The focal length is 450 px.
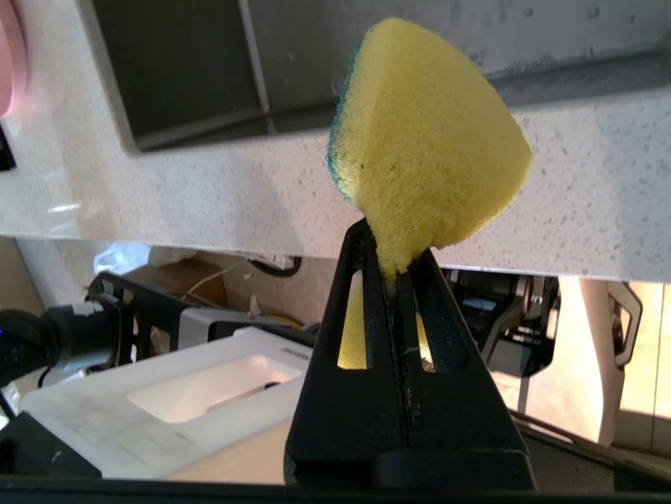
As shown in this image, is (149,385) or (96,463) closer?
(96,463)

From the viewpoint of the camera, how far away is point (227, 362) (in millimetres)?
407

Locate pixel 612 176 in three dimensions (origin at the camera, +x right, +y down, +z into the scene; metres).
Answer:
(0.148, -0.040, 0.237)

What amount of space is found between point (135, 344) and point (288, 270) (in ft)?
3.510

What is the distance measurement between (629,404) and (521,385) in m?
0.348

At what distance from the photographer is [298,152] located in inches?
13.87

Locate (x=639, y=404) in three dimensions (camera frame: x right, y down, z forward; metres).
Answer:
(0.789, 0.395, 1.149)

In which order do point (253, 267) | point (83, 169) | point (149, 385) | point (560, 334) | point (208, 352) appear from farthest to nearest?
1. point (253, 267)
2. point (560, 334)
3. point (83, 169)
4. point (208, 352)
5. point (149, 385)

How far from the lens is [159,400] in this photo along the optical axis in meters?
0.336

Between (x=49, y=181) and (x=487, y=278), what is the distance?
2.921 ft

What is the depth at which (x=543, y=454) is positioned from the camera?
0.330 meters

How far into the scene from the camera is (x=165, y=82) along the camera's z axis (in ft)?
1.723

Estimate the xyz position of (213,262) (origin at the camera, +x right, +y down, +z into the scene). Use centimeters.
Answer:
(-52.2, 4.8, 194.5)

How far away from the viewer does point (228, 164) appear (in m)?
0.403

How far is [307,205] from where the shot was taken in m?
0.365

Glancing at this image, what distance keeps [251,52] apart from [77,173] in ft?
0.897

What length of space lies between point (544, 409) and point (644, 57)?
890 millimetres

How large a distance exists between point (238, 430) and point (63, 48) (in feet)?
1.461

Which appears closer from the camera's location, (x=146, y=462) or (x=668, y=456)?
(x=146, y=462)

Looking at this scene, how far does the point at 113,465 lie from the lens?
0.795ft

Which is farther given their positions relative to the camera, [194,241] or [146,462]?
[194,241]

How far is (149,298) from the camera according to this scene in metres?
0.595

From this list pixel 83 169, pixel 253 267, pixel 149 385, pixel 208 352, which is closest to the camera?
pixel 149 385
